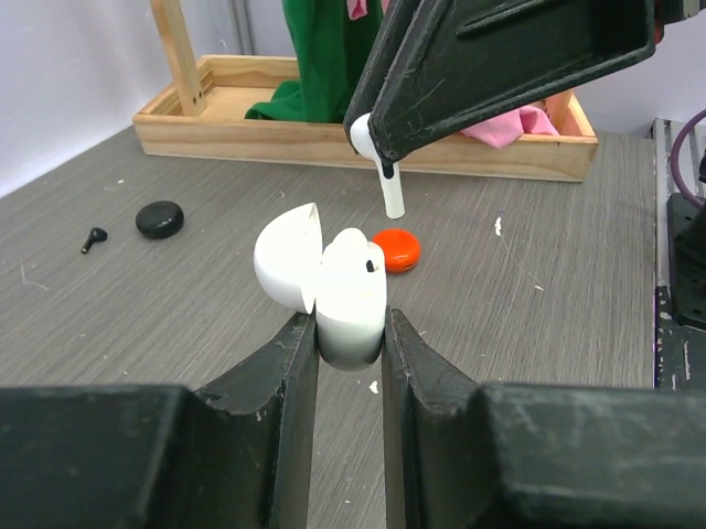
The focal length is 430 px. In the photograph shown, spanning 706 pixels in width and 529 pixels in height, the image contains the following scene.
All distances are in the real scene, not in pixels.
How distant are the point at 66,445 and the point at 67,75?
0.709m

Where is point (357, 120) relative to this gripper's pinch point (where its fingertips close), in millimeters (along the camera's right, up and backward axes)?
(4, 59, 24)

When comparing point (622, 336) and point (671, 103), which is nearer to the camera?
point (622, 336)

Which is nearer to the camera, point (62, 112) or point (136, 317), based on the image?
point (136, 317)

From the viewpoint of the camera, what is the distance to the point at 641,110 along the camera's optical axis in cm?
63.7

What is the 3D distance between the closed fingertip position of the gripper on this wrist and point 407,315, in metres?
0.233

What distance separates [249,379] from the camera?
3.24 inches

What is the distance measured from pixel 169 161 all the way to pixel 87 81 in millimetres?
183

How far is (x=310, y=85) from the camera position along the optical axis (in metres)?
0.487

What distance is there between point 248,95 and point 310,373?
68.0cm

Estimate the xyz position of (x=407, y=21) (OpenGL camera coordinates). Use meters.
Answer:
(0.016, 0.073, -0.127)

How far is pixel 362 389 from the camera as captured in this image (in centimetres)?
32.6

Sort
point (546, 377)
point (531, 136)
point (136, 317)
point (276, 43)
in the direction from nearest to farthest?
point (546, 377) → point (136, 317) → point (531, 136) → point (276, 43)

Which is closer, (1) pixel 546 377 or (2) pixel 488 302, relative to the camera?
(1) pixel 546 377

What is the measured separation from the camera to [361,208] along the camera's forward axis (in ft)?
1.594

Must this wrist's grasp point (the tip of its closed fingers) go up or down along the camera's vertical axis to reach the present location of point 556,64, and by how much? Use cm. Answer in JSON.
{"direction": "up", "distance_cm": 7.4}

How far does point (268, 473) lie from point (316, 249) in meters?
0.076

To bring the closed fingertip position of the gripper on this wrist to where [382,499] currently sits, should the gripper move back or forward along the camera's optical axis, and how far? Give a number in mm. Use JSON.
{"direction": "forward", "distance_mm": 120}

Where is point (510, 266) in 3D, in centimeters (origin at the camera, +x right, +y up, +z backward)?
(15.2, 0.0, -41.7)

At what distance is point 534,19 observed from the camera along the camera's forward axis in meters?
0.114

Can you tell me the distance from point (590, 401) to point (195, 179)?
559mm

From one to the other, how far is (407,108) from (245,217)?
1.287ft

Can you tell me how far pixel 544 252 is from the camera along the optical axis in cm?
42.9

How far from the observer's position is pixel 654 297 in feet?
1.278

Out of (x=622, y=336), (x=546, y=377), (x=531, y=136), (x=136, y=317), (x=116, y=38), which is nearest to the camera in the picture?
(x=546, y=377)

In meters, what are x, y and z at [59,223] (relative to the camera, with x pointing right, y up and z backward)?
(-0.329, 0.048, -0.479)

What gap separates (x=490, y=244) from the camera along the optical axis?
0.440 metres
